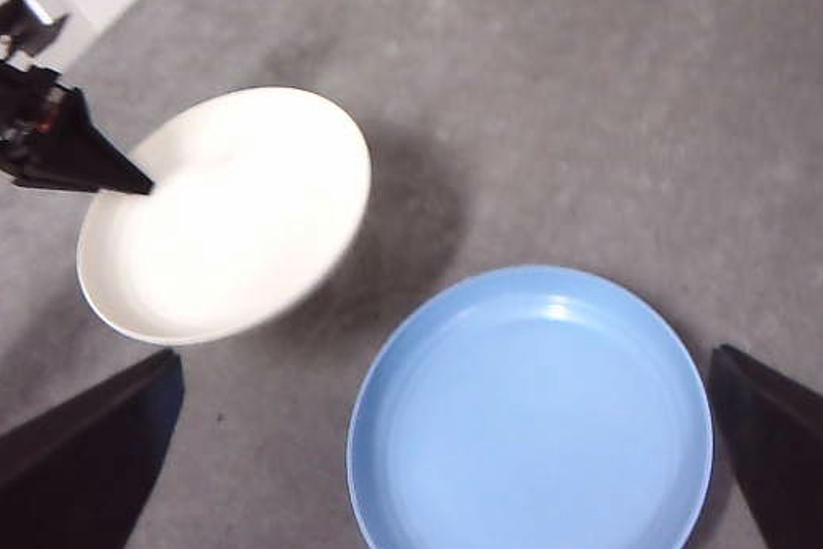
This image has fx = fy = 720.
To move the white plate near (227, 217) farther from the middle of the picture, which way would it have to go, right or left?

left

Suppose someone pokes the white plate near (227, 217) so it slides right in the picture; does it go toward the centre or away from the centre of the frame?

toward the centre

